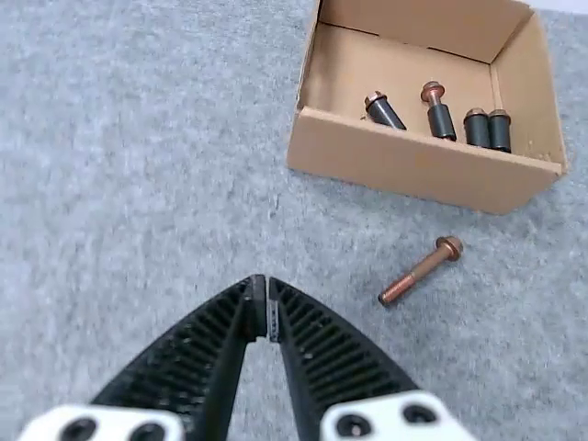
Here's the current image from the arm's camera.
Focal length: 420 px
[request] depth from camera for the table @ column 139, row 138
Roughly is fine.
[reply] about 0.31 metres
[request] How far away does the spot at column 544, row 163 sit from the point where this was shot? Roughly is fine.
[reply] about 0.25 metres
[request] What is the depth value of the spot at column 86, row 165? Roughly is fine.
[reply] about 0.30 metres
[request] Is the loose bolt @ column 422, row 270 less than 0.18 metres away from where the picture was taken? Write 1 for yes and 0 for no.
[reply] 0
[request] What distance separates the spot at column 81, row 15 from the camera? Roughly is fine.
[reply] about 0.37 metres
